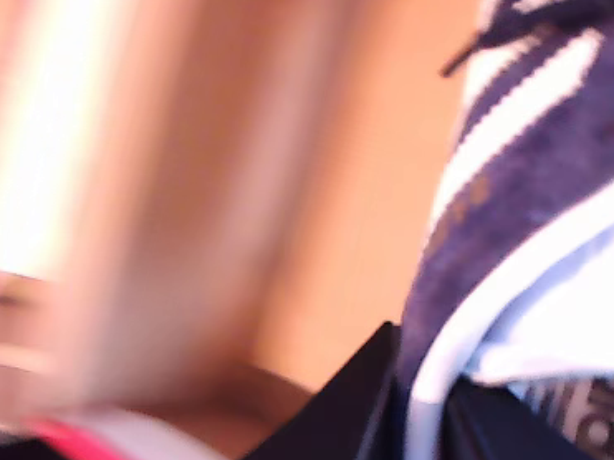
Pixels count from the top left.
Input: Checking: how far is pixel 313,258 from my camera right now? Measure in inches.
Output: 15.2
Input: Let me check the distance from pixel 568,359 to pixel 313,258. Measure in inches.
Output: 12.0
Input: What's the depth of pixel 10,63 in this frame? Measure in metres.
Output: 0.557
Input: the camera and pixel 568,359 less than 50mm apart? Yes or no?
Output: no
